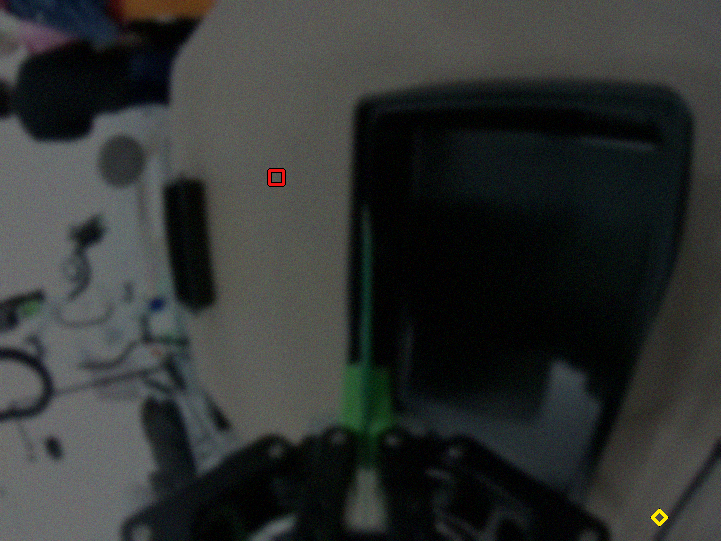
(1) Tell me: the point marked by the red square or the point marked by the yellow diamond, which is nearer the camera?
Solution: the point marked by the yellow diamond
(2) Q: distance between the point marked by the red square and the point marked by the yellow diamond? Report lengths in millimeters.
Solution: 329 millimeters
